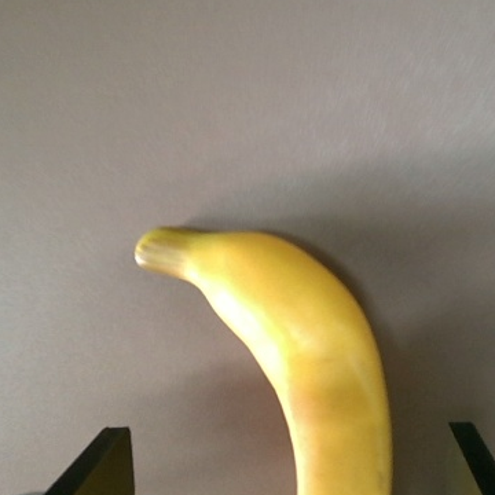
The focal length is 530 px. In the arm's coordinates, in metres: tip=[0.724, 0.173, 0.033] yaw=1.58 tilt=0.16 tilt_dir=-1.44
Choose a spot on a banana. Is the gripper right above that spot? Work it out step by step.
Banana: at (310, 381)
Where the gripper would land: (301, 418)
Error right in the picture: about 0.003 m
Error up in the picture: about 0.013 m
Picture right, in the arm's axes = (cos(yaw), sin(yaw)) = (cos(1.58), sin(1.58)) = (-0.009, 1.000)
Picture up, in the arm's axes = (-sin(yaw), cos(yaw)) = (-1.000, -0.009)
Move = error right * picture right + error up * picture up = 0.003 * (-0.009, 1.000) + 0.013 * (-1.000, -0.009) = (-0.013, 0.003) m
Target = tip + move = (0.724, 0.173) + (-0.013, 0.003) = (0.711, 0.176) m
Length of the move = sqrt((-0.013)^2 + 0.003^2) = 0.013 m
Lined up (within 0.02 m)? 0.013 < 0.02, so yes
